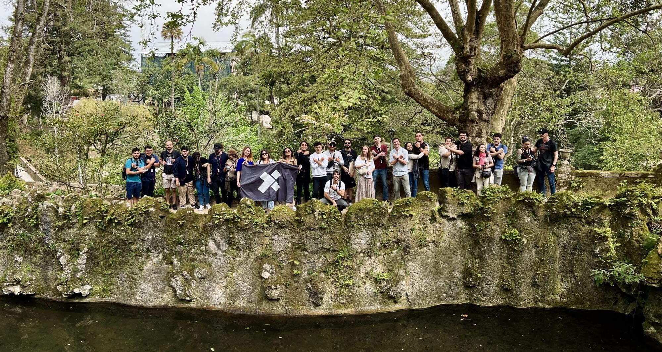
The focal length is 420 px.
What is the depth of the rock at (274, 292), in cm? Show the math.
Endpoints: (264, 291), (284, 291)
Actual size ≈ 36.9 cm
Apparent size = 284 − 264 = 20 px
Depth = focal length × actual size / apparent size = 420 × 36.9 / 20 = 774.9 cm
